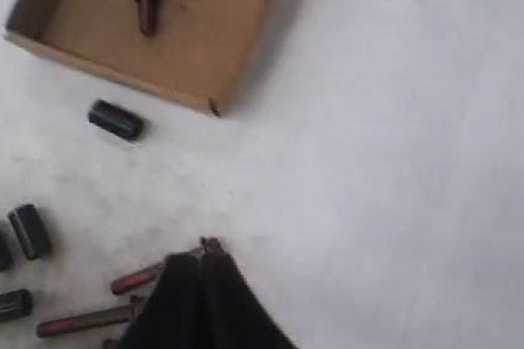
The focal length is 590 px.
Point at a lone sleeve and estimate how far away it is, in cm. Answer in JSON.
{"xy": [116, 120], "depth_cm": 40.1}
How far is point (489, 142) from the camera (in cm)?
37.3
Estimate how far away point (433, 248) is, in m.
0.364
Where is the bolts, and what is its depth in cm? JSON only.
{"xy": [86, 324], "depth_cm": 38.2}
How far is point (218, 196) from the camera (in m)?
0.393
